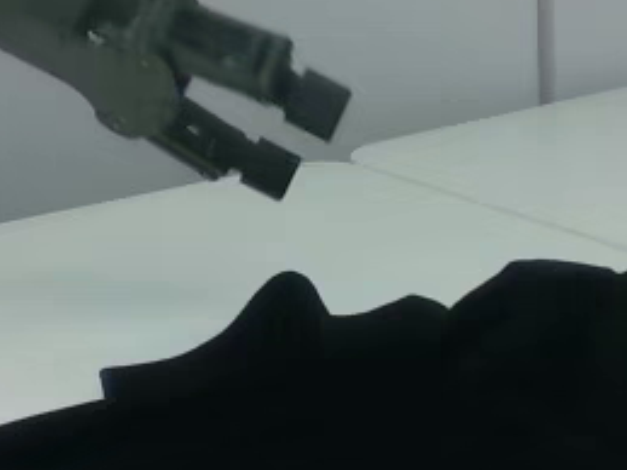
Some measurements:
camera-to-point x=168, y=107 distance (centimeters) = 55.3
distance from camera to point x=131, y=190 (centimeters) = 92.4
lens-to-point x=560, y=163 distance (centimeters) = 85.7
